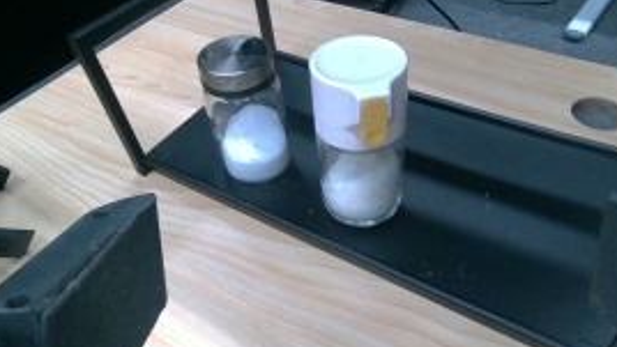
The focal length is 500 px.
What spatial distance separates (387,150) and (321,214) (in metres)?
0.09

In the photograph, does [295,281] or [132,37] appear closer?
[295,281]

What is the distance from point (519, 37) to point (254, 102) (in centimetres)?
158.6

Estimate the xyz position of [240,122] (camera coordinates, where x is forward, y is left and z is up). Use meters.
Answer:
(0.373, 0.050, 0.037)

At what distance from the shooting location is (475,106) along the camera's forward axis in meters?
0.48

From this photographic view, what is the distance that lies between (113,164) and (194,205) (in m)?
0.10

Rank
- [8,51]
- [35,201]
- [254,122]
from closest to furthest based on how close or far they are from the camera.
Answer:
[254,122] < [35,201] < [8,51]

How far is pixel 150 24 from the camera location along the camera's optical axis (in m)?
0.67

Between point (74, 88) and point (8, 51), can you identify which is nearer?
point (74, 88)

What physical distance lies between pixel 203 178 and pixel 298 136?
9.2 centimetres

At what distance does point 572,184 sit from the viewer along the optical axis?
38.3cm

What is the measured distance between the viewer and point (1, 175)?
45.7 cm

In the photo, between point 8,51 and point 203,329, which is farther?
point 8,51

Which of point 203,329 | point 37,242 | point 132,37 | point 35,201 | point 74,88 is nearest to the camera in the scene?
point 203,329

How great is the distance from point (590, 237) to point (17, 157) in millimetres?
511

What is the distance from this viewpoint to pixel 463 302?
0.32 m

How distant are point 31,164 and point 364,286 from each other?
1.133ft

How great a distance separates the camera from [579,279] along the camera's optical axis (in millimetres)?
324

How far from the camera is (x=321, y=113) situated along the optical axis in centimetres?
30.8

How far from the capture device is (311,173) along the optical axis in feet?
1.38

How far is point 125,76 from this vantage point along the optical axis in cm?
58.2

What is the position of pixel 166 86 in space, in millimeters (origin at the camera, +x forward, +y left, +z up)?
(561, 156, 97)

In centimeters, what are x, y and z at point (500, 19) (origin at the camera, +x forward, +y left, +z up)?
(179.3, -70.0, 56.1)
